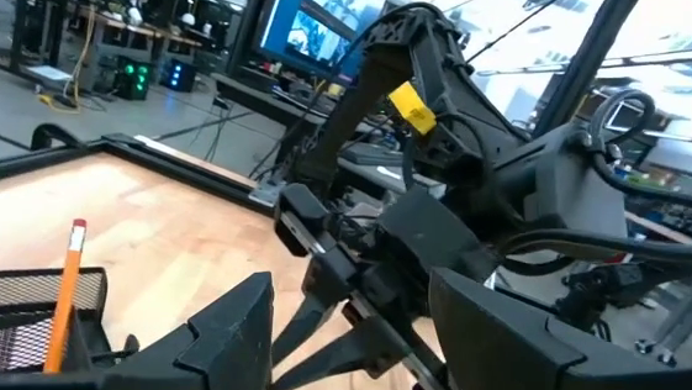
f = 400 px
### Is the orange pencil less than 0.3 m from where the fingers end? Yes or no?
Yes.

